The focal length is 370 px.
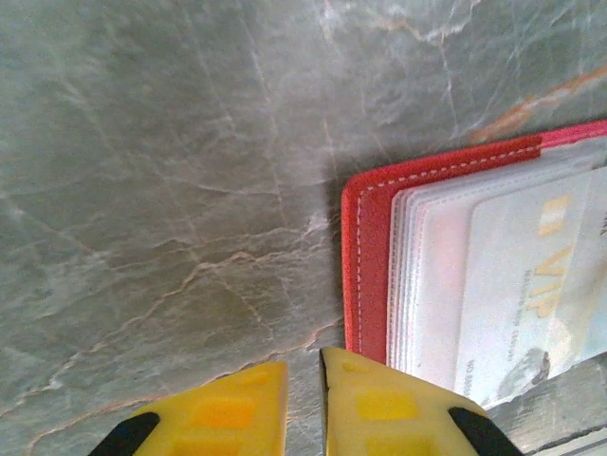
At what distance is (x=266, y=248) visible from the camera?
0.309 ft

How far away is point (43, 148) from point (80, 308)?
0.038 metres

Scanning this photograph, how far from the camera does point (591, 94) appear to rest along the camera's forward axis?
0.102 meters

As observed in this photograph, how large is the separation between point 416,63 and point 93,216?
7.9cm

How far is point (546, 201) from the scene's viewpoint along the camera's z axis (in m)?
0.102

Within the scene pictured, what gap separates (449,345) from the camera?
114 millimetres

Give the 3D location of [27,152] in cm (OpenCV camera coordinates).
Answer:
(-5.1, -1.4, 7.0)

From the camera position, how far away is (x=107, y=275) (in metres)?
0.085

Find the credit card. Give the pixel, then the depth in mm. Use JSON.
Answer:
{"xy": [531, 294], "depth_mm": 118}

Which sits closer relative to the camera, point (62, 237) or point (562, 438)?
point (62, 237)

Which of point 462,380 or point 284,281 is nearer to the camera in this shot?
point 284,281

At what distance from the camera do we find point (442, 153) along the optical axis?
0.097 meters

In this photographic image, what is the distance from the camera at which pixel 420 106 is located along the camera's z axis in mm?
89

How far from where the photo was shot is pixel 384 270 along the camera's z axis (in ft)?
0.330

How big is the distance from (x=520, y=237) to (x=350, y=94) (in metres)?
0.064

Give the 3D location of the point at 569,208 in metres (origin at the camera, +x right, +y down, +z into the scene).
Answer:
(0.078, -0.006, 0.107)

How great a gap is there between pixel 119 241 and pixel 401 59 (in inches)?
2.94

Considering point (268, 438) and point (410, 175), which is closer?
point (268, 438)
